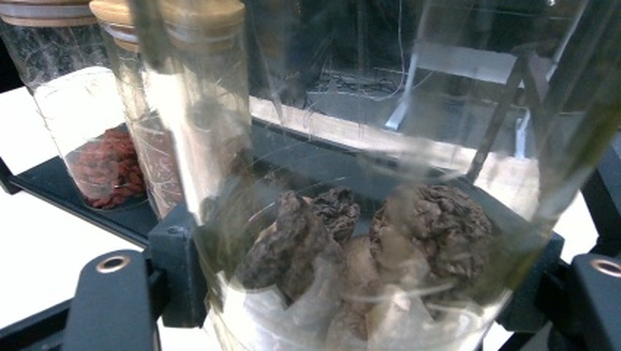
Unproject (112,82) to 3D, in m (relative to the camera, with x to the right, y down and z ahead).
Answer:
(-0.133, -0.062, 0.212)

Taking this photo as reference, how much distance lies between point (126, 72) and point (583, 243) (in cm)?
35.0

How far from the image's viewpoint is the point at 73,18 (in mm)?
184

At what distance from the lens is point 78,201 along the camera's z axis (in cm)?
26.5

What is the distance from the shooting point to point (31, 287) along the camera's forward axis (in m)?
0.214

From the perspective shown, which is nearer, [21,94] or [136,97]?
[136,97]

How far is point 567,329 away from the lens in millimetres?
64

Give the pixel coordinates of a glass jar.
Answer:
(366, 242)

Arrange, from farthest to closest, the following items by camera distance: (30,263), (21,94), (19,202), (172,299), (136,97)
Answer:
(21,94), (19,202), (30,263), (136,97), (172,299)

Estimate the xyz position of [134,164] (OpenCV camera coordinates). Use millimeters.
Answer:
(-139, -8, 251)

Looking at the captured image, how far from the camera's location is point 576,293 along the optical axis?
6.0 centimetres

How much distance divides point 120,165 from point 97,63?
0.077m

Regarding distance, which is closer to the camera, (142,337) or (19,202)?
(142,337)

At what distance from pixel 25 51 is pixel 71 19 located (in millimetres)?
35

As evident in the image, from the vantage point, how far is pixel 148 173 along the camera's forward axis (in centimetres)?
19.2

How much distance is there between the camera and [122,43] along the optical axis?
0.487 feet

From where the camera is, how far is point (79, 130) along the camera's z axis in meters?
0.218

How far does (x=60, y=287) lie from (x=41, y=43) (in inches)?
6.20
